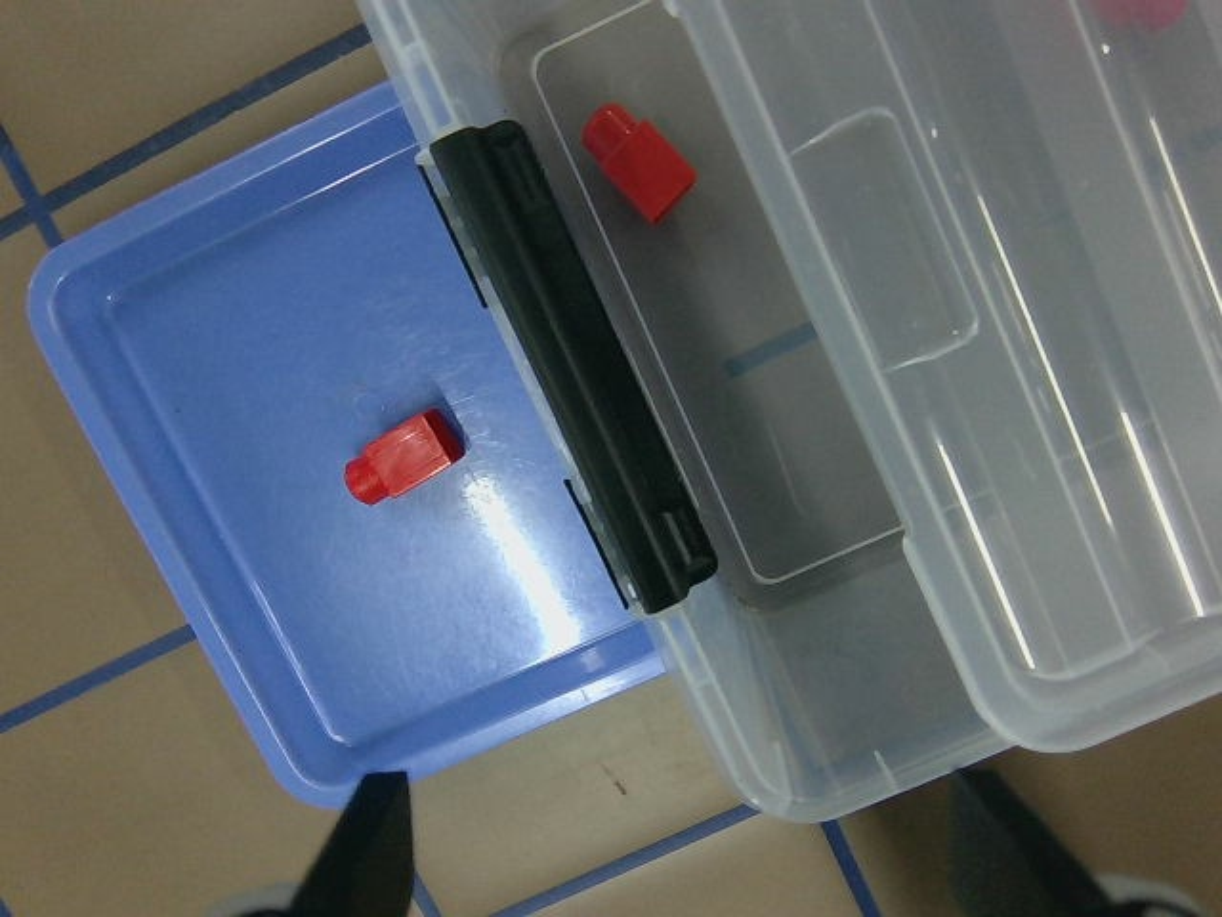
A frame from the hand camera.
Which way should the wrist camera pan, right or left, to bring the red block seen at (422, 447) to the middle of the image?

left

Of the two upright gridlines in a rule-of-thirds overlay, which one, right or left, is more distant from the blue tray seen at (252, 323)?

right

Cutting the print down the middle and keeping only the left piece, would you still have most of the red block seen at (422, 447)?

yes

